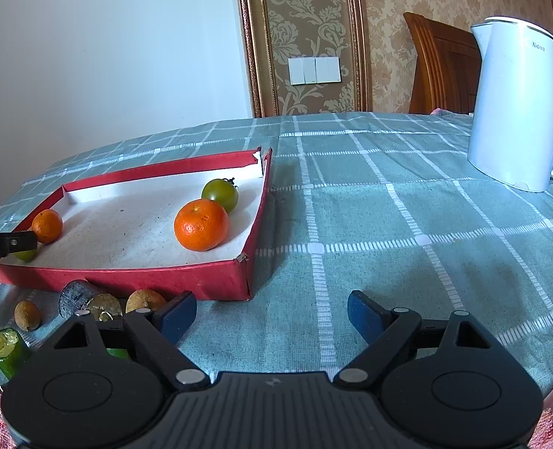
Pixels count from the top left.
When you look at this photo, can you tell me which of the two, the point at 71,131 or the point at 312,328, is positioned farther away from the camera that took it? point at 71,131
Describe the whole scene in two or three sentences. A table covered with a blue-green cloth with white stripes holds a shallow red-sided box with a white interior and some orange and green round fruits in it. Several small brown, dark and green items lie in front of the box, near the black gripper at the bottom of the view. A white jug-like kettle stands at the right, with a wooden chair and patterned wallpaper behind.
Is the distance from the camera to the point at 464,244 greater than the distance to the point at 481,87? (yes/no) no
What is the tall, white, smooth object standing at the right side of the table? It looks like a white electric kettle or jug.
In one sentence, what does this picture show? It shows a black gripper over a cloth-covered table with a red-sided box of small fruits, some small items beside it and a white kettle-like jug.
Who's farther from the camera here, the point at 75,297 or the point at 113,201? point at 113,201
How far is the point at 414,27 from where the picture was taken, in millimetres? 749
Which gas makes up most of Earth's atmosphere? Nitrogen
